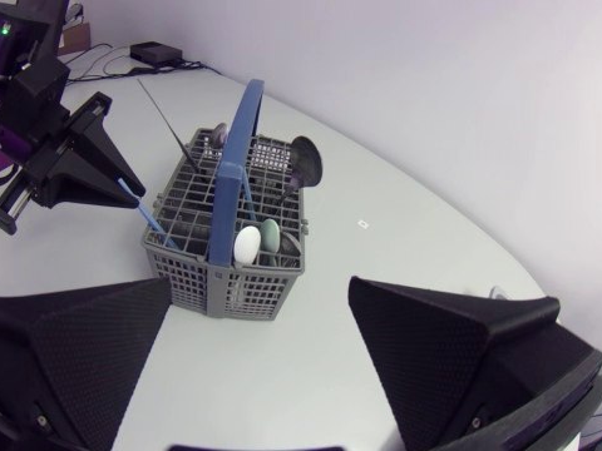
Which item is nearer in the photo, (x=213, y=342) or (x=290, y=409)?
(x=290, y=409)

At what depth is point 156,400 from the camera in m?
0.23

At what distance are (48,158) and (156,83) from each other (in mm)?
742

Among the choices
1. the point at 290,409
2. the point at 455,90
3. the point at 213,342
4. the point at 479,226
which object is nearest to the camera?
the point at 290,409

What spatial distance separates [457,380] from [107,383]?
0.08m

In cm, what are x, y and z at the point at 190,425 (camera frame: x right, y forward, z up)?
(-10.4, 22.3, -20.8)

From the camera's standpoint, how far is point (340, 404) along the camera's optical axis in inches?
11.09

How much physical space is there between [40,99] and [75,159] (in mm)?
57

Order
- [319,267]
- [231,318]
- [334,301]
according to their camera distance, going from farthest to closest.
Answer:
[319,267]
[334,301]
[231,318]

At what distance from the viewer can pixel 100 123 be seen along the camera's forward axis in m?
0.19

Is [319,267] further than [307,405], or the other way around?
[319,267]

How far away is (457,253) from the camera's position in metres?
0.52

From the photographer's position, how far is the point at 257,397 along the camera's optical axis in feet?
0.87

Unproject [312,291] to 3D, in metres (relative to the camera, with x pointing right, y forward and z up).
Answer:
(0.017, 0.381, -0.089)

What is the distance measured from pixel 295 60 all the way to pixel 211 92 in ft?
0.86

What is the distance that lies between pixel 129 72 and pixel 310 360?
99.8 cm

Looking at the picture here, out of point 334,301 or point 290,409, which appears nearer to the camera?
point 290,409

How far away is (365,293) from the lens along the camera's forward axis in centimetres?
9.4

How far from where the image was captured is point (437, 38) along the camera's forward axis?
1.555 feet

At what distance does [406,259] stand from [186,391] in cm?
39.2

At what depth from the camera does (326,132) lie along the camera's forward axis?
2.356 ft

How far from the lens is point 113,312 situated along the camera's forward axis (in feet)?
0.19

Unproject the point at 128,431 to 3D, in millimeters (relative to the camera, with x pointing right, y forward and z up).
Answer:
(-164, 193, -216)
